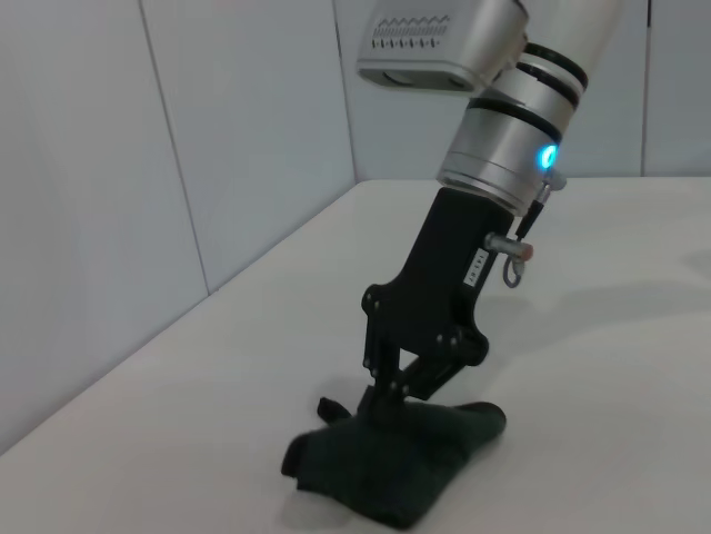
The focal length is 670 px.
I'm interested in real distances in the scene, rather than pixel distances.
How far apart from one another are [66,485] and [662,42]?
0.766 meters

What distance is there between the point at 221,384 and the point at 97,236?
158mm

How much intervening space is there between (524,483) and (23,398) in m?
0.359

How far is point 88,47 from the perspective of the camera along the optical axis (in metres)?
0.530

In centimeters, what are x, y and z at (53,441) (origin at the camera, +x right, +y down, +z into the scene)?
(-21.1, 12.3, 49.1)

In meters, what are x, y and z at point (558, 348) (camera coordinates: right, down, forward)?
(0.163, 0.061, 0.529)

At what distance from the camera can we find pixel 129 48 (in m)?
0.567

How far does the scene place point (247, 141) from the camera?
0.733 metres

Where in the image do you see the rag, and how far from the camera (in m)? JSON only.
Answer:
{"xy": [391, 458], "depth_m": 0.389}

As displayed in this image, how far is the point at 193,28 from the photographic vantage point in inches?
25.16

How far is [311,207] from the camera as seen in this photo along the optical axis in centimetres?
87.9

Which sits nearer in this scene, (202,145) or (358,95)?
(202,145)

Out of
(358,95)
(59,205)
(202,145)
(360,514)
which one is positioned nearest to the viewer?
(360,514)

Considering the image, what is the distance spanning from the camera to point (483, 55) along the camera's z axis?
324mm

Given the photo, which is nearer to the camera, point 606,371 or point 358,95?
point 606,371

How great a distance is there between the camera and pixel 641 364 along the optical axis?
49.8 cm

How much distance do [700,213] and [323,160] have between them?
0.452 metres

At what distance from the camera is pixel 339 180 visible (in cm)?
94.9
